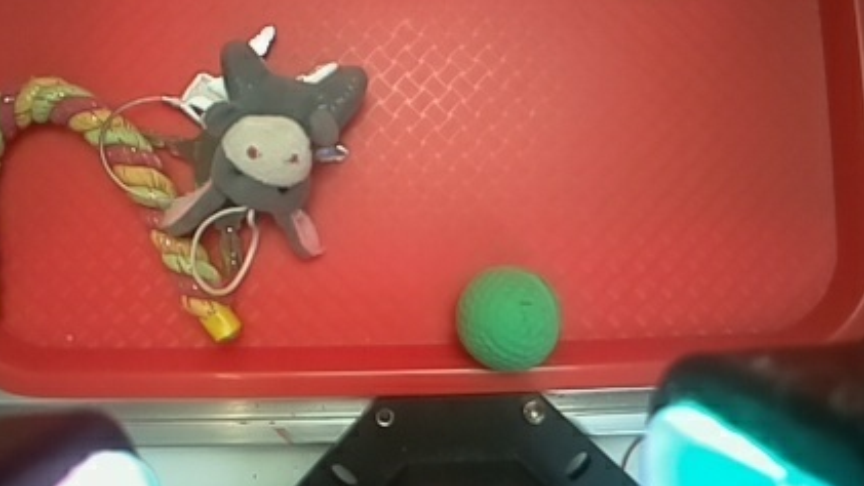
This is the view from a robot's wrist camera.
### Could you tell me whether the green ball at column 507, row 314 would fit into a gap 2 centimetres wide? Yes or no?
no

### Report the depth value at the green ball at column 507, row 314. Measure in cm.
25.6

